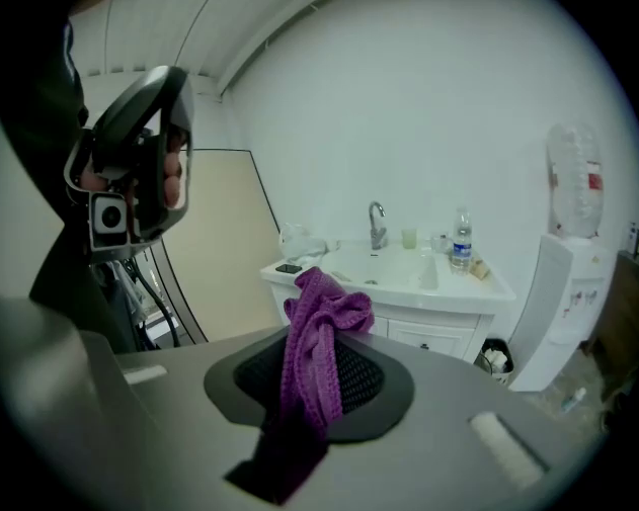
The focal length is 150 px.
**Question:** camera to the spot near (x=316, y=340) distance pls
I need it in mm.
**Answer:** 90

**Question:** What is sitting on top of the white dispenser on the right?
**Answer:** A large clear water bottle

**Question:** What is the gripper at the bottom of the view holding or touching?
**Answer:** A purple cloth

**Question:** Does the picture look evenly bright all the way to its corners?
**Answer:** No, the corners fade to black around the wide-angle view.

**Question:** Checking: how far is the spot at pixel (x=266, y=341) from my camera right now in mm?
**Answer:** 79

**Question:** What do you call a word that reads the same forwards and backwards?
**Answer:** A palindrome

